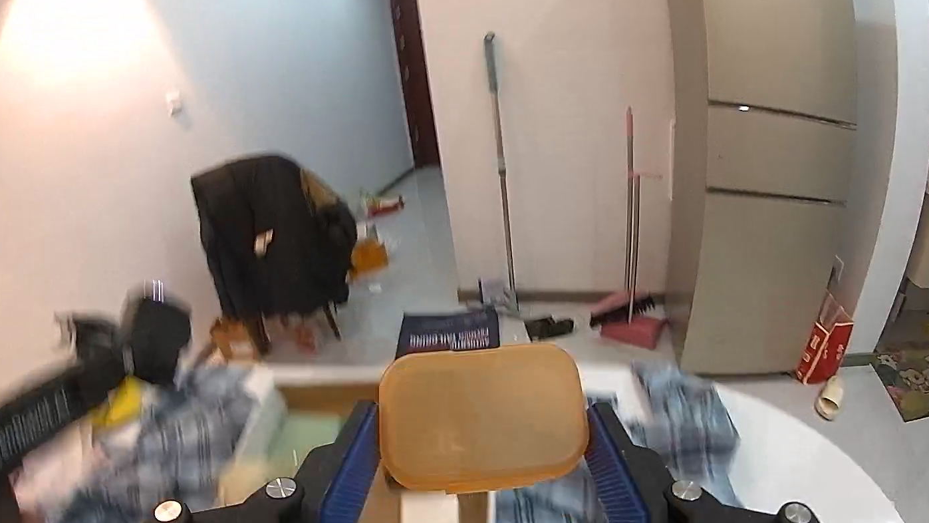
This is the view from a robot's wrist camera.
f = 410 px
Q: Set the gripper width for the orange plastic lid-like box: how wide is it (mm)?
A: 40
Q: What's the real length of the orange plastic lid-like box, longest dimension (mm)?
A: 58
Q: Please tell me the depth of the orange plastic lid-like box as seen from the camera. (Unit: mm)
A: 108
